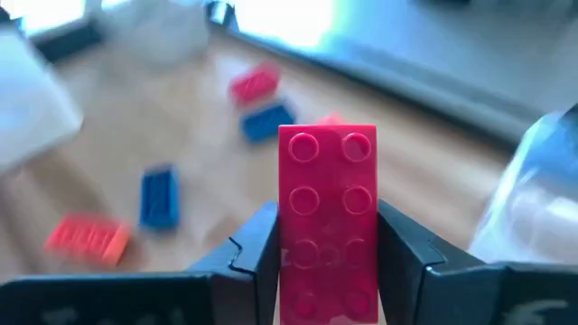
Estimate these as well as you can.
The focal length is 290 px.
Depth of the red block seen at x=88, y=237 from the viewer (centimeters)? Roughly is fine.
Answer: 27 cm
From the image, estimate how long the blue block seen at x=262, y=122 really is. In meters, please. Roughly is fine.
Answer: 0.06 m
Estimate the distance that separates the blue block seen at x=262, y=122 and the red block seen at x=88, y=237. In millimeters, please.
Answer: 210 mm
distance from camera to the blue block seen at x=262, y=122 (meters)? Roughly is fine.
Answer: 0.35 m
